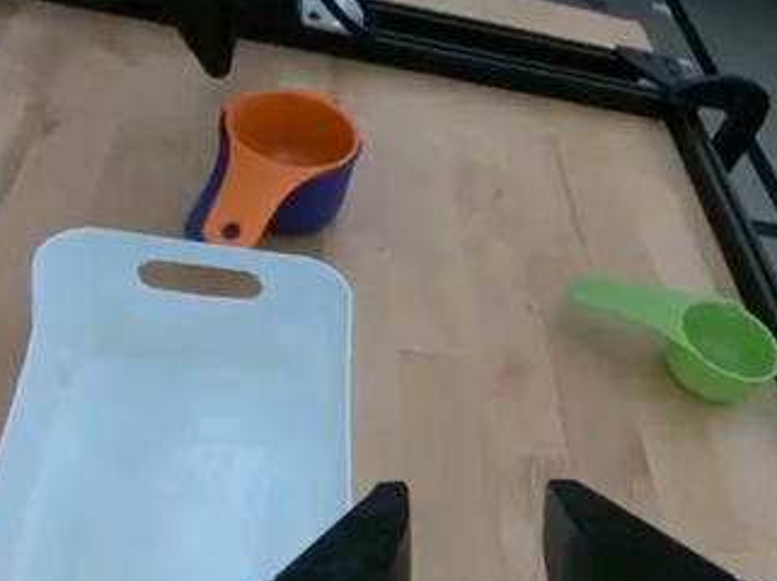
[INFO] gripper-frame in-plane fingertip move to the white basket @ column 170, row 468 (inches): left: 4.7, down: 4.5
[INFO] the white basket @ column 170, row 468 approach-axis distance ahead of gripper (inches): 9.2
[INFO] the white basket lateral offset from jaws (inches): left: 4.7
